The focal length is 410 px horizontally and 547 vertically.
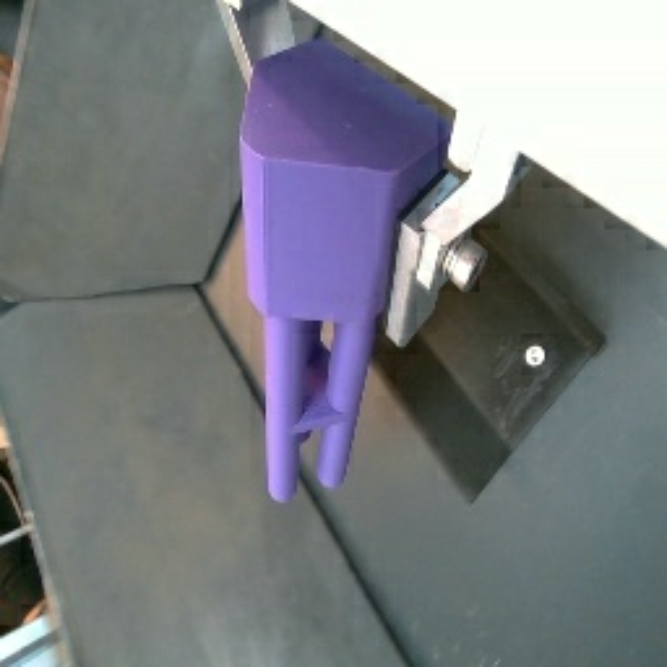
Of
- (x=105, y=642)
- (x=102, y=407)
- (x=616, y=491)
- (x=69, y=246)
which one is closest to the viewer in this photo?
(x=616, y=491)

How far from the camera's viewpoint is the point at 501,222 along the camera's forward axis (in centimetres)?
27.3

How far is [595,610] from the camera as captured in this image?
0.247 meters

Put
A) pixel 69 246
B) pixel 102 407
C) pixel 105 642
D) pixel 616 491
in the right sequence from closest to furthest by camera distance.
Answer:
pixel 616 491 → pixel 105 642 → pixel 102 407 → pixel 69 246

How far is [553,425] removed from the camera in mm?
258

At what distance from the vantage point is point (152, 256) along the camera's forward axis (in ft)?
1.396

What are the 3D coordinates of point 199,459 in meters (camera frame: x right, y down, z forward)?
(-0.116, 0.087, 0.372)

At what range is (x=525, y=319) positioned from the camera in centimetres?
25.9

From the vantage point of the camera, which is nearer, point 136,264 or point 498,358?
point 498,358

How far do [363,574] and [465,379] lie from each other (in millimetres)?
155

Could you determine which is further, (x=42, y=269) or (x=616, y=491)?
(x=42, y=269)

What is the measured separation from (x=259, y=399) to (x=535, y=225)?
26.6cm

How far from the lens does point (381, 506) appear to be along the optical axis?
0.329 m

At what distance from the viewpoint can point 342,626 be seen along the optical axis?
0.319 m

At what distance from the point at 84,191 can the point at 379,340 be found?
315 mm

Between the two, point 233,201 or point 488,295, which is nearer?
point 488,295

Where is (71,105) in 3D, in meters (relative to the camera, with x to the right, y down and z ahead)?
(-0.233, -0.157, 0.369)

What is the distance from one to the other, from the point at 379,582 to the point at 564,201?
0.252m

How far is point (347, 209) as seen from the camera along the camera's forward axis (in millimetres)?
104

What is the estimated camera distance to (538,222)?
10.24 inches

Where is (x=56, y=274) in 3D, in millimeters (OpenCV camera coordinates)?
(-290, -47, 432)

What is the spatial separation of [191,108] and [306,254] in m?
0.315

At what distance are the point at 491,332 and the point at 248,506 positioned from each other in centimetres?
22.8
